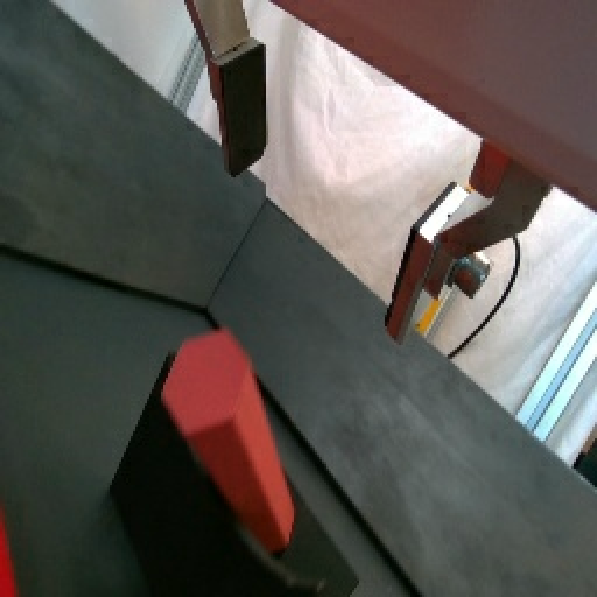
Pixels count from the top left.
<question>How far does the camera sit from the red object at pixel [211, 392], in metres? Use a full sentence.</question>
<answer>The depth at the red object at pixel [211, 392] is 0.131 meters.</answer>
